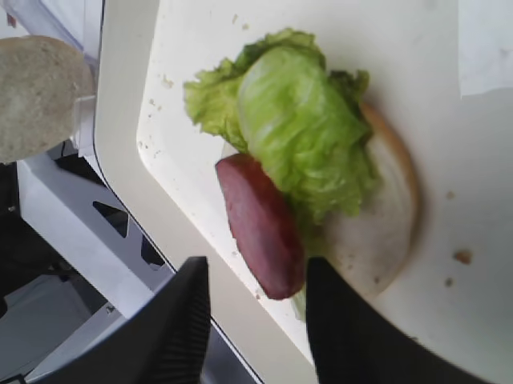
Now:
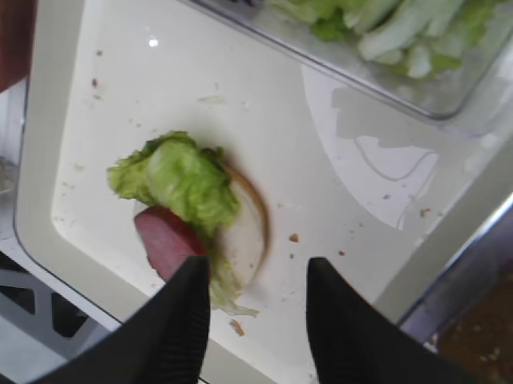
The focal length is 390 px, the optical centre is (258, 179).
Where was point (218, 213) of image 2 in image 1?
[338, 189]
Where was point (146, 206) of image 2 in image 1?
[235, 150]
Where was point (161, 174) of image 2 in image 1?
[257, 104]
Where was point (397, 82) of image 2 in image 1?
out of view
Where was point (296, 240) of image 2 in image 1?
[467, 261]
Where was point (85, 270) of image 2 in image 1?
[161, 213]
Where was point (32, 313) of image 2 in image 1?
[123, 236]
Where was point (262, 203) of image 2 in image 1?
[418, 185]
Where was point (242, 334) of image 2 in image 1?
hidden
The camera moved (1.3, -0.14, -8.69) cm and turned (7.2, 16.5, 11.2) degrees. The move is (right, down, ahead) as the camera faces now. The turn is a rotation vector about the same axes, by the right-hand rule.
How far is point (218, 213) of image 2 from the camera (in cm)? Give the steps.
Same point in image 1: (338, 189)
Lens distortion: small
Without the rotation = (338, 189) rotated by (-7.2, -16.5, -11.2) degrees = (231, 233)
Disparity in y = 233 - 213 = 20 px
Pixels from centre = 233 - 179 = 54 px
Depth = (focal length · move down - pixels from centre · move ahead) / disparity = (390 · (-0.14) - 54 · (-8.69)) / 20 = (-54.6 - (-469.26)) / 20 = 414.66 / 20 = 20.7 cm
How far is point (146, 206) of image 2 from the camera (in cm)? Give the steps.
Same point in image 1: (235, 150)
Lens distortion: small
Without the rotation = (235, 150) rotated by (-7.2, -16.5, -11.2) degrees = (117, 216)
Disparity in x = 117 - 146 = -29 px
Pixels from centre = 117 - 258 = -141 px
Depth = (focal length · move right - pixels from centre · move ahead) / disparity = (390 · 1.3 - (-141) · (-8.69)) / (-29) = (507 - 1225.29) / (-29) = -718.29 / (-29) = 24.8 cm
